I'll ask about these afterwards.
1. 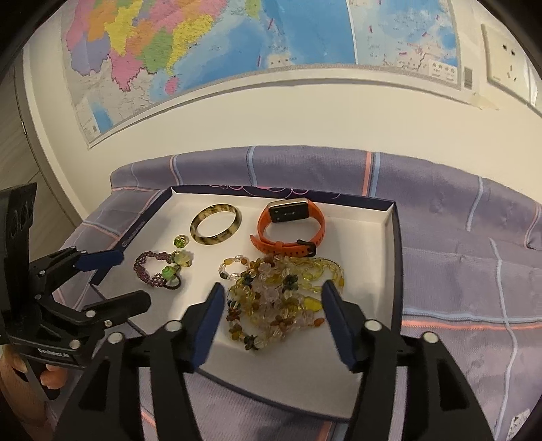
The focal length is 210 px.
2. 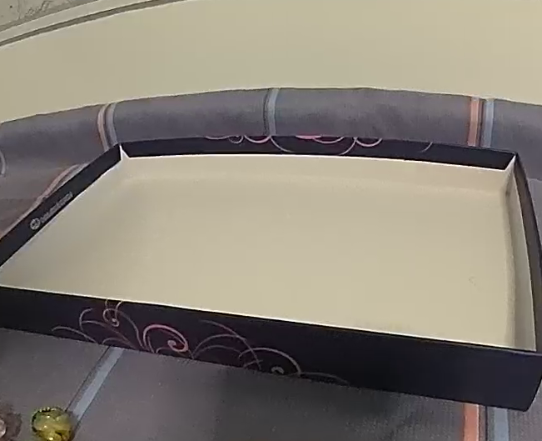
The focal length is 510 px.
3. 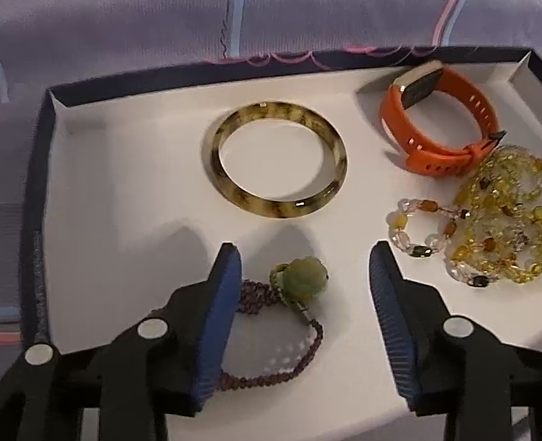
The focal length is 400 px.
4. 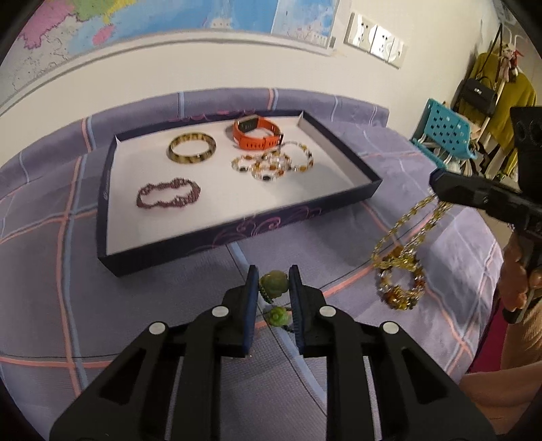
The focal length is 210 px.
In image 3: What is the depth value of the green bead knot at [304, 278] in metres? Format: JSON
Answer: {"result_m": 0.142}
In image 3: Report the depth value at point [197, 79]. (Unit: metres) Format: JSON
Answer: {"result_m": 0.174}
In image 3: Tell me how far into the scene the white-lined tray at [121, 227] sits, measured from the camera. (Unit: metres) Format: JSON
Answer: {"result_m": 0.155}
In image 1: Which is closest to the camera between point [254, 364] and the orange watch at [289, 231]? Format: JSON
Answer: {"result": "point [254, 364]"}
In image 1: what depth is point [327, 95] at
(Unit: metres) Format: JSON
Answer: {"result_m": 0.203}
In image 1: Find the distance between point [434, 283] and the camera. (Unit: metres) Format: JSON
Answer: {"result_m": 0.139}
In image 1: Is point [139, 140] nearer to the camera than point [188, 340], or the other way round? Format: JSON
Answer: {"result": "point [188, 340]"}
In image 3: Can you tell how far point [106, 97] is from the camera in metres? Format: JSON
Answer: {"result_m": 0.166}
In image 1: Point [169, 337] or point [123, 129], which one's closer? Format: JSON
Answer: {"result": "point [169, 337]"}
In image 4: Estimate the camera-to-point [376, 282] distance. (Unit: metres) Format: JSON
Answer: {"result_m": 0.172}
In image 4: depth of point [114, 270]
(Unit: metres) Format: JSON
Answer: {"result_m": 0.122}
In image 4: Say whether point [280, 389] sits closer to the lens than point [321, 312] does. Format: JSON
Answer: {"result": false}
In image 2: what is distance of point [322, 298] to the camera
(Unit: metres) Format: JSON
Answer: {"result_m": 0.244}
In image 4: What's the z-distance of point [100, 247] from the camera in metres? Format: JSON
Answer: {"result_m": 0.113}
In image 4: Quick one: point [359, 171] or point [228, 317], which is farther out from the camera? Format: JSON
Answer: {"result": "point [359, 171]"}
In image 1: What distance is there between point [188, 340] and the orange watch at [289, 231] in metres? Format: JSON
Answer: {"result_m": 0.159}
